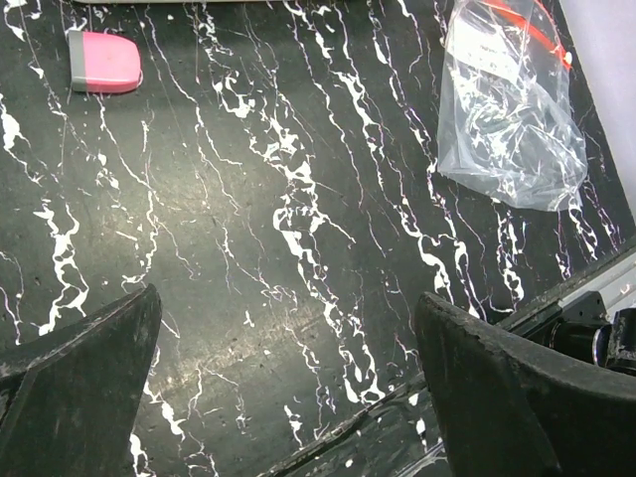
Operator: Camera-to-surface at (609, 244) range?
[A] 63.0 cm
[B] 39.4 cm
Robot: A
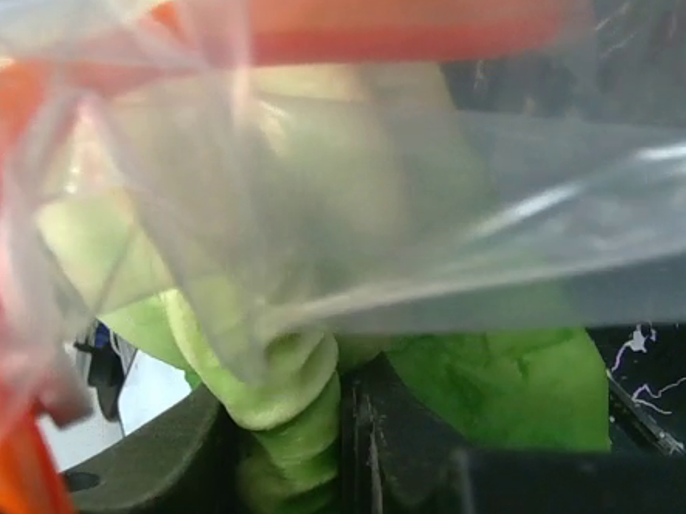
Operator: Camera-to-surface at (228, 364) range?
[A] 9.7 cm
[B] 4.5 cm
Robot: A
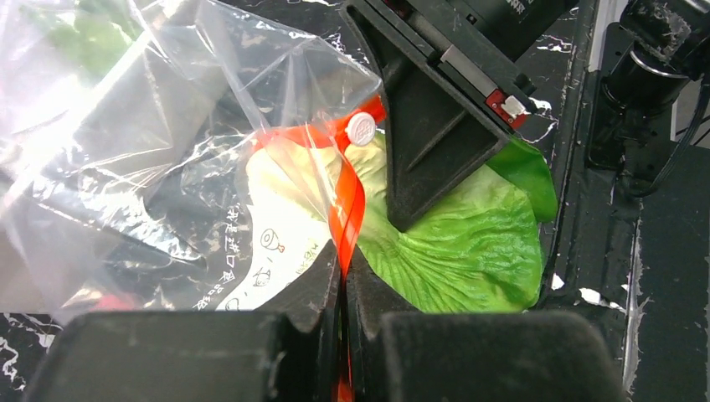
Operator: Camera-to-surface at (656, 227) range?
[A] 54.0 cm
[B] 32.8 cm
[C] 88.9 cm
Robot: B
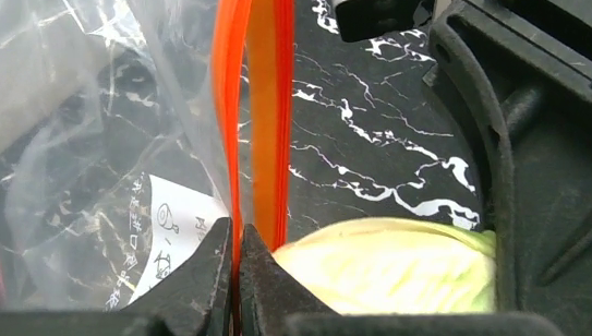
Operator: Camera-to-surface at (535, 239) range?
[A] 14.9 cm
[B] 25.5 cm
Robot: A
